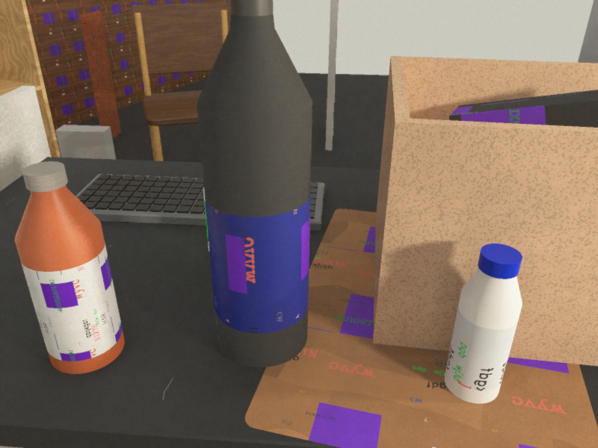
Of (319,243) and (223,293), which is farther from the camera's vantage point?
(319,243)

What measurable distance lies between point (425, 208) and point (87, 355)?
31.8cm

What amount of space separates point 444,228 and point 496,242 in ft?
0.147

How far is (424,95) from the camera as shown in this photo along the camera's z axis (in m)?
0.626

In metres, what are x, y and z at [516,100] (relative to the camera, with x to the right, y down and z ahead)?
(0.235, -0.133, 0.559)

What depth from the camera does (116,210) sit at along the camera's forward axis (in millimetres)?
709

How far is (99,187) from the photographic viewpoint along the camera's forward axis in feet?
2.526

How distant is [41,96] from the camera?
1.232 metres

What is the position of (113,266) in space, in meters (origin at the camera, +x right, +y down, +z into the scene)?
(-0.219, 0.050, 0.615)

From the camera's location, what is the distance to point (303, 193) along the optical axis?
41.0 centimetres

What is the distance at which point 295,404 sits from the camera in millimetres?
434

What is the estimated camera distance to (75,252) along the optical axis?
0.411 meters

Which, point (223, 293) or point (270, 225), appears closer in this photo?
point (270, 225)

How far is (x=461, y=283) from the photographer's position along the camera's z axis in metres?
0.454

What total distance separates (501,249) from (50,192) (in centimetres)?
35.0

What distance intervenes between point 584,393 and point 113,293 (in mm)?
421

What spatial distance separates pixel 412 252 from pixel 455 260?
37mm

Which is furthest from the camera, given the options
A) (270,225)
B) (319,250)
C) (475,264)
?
(319,250)

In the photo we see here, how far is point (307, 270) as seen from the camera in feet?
1.509

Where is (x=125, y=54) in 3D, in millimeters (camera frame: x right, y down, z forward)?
(-1255, -1223, 3748)

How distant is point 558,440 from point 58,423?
1.295ft

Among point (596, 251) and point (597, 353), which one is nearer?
point (596, 251)

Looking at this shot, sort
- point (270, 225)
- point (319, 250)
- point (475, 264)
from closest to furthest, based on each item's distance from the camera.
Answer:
1. point (270, 225)
2. point (475, 264)
3. point (319, 250)
